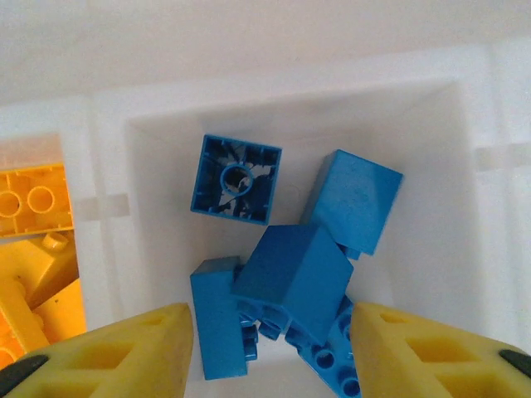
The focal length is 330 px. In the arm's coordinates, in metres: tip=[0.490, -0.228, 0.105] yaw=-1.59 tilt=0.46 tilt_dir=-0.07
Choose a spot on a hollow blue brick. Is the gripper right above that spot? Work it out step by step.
Hollow blue brick: pixel (292, 282)
Where the gripper would land: (268, 289)
Offset right in the image ≈ 0.009 m
Offset up in the image ≈ 0.003 m
Image right, in the arm's axes = (cos(yaw), sin(yaw)) = (cos(-1.59), sin(-1.59)) = (-0.019, -1.000)
Image up, in the arm's axes = (-sin(yaw), cos(yaw)) = (1.000, -0.019)
Move = offset right × image right + offset up × image up = 0.009 × (-0.019, -1.000) + 0.003 × (1.000, -0.019) = (0.003, -0.009) m
New position = tip + move = (0.490, -0.228) + (0.003, -0.009) = (0.493, -0.237) m
Distance to move = √(0.003² + (-0.009)²) = 0.009 m
Lined up (within 0.02 m)? 0.009 < 0.02, so yes
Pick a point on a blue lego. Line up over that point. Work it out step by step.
Blue lego: pixel (238, 170)
Where the gripper would land: (268, 289)
Offset right in the image ≈ -0.012 m
Offset up in the image ≈ 0.048 m
Image right, in the arm's axes = (cos(yaw), sin(yaw)) = (cos(-1.59), sin(-1.59)) = (-0.019, -1.000)
Image up, in the arm's axes = (-sin(yaw), cos(yaw)) = (1.000, -0.019)
Move = offset right × image right + offset up × image up = -0.012 × (-0.019, -1.000) + 0.048 × (1.000, -0.019) = (0.048, 0.011) m
New position = tip + move = (0.490, -0.228) + (0.048, 0.011) = (0.538, -0.217) m
Distance to move = √(0.048² + 0.011²) = 0.049 m
Lined up already (within 0.02 m)? 0.049 ≥ 0.02, so no
